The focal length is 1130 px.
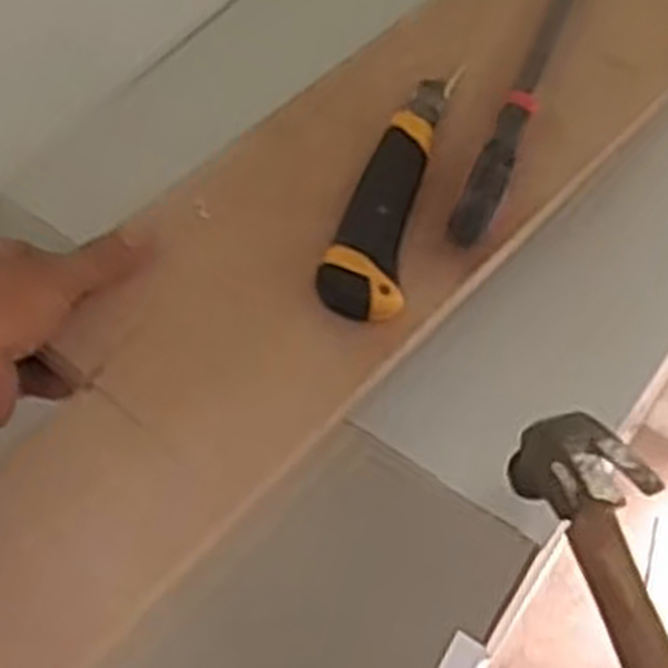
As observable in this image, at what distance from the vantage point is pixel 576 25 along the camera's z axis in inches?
26.75

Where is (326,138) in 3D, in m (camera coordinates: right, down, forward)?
(-0.004, -0.104, 0.596)

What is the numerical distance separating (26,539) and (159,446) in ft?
0.23

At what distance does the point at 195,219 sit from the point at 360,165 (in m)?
0.09

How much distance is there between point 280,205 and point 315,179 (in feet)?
0.08

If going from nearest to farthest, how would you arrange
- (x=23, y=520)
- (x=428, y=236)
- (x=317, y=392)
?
(x=23, y=520), (x=317, y=392), (x=428, y=236)

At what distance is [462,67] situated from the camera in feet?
2.12

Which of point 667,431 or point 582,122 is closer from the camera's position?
point 582,122

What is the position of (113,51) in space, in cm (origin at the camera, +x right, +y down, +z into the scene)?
(-13.6, -17.4, 68.1)

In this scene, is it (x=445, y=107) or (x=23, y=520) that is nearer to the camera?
(x=23, y=520)

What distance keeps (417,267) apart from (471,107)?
122mm

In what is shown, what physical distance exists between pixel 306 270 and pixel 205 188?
0.07 m

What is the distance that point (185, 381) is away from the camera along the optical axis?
512 millimetres

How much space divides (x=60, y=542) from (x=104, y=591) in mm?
27

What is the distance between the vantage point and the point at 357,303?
1.740ft

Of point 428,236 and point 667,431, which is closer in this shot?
point 428,236

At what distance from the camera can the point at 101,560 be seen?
18.06 inches

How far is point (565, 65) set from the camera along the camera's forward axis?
2.174ft

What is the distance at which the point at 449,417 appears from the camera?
1.864 ft

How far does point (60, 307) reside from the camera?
0.51 metres

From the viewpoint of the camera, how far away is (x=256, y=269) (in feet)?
1.80

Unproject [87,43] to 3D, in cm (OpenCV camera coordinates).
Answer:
(-14.8, -17.4, 66.2)

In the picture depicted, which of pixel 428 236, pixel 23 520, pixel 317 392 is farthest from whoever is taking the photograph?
pixel 428 236
